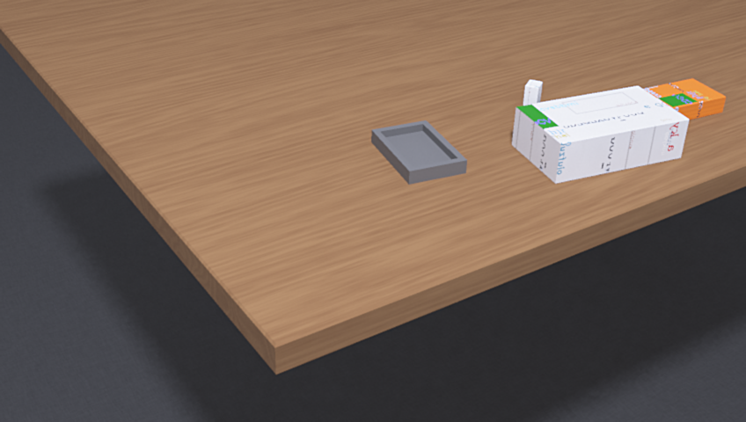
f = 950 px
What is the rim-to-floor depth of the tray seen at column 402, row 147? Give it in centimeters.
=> 0.8 centimetres
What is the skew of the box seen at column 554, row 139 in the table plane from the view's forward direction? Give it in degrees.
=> 67 deg
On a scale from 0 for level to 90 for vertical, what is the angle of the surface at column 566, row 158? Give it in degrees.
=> 90 deg
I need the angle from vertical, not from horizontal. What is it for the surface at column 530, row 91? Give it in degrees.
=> 1 deg
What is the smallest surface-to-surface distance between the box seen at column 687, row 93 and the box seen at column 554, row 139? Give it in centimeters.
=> 3.6 centimetres
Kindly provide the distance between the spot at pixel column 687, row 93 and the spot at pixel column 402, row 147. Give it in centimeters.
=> 33.8 centimetres
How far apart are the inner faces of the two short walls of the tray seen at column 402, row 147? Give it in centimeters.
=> 7.9 centimetres
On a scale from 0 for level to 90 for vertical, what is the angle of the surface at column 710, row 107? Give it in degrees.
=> 90 deg
